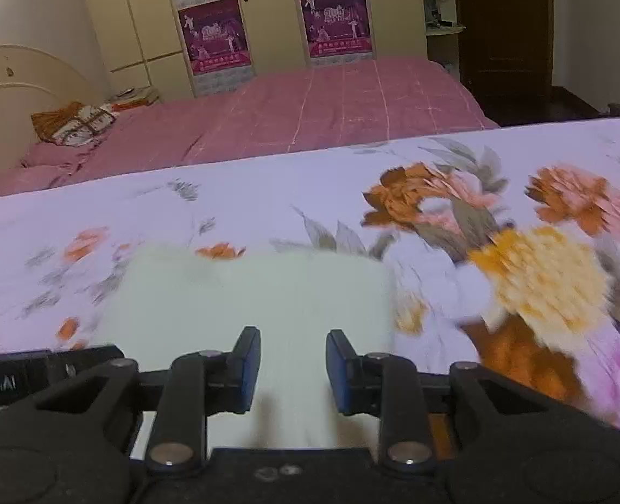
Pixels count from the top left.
### For the spot at <77, 121> and the pink bed at <303, 113>, which is farther from the camera?
the spot at <77, 121>

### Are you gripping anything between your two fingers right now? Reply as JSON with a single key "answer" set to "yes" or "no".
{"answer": "no"}

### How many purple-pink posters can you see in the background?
There are two posters.

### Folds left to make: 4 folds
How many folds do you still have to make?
4 folds

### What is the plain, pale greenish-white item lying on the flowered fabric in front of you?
a folded cloth

